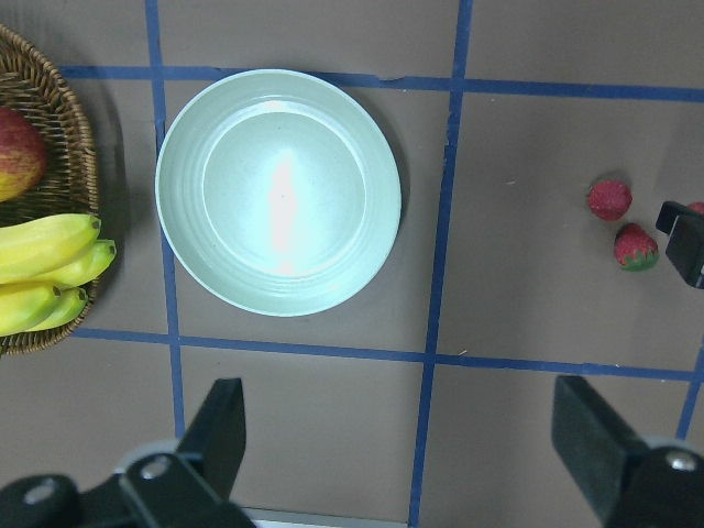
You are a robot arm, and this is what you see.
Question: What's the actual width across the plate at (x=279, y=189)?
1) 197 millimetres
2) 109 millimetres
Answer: 1

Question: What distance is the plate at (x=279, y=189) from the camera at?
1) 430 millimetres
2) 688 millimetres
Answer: 1

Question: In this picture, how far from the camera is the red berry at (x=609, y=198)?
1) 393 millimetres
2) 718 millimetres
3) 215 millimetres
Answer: 1

